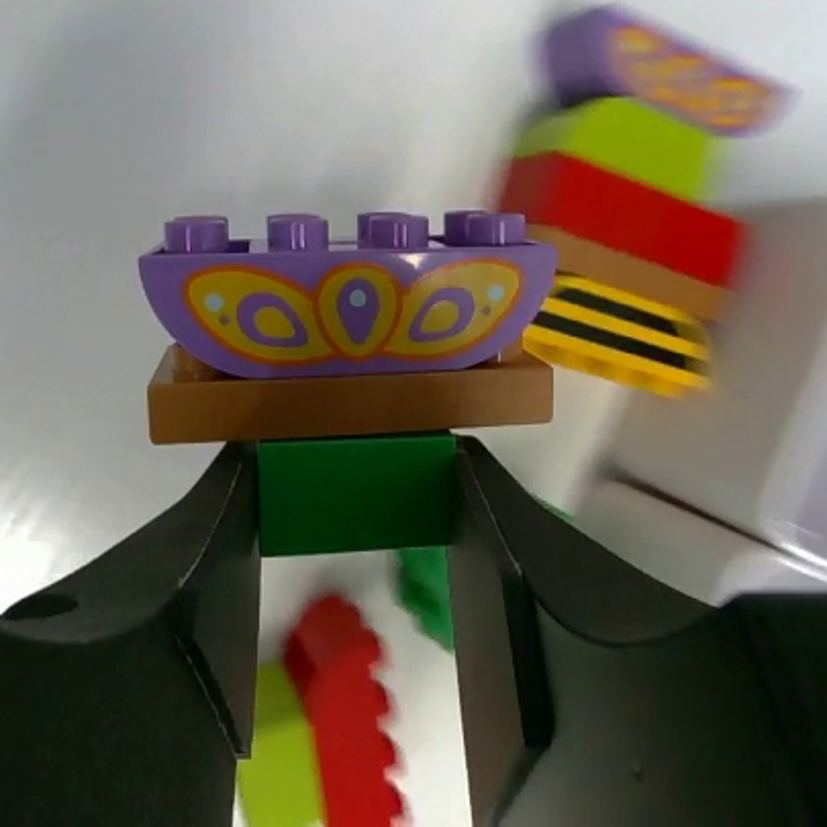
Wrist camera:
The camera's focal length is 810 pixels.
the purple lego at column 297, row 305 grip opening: 0.019 m
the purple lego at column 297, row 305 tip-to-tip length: 0.059 m
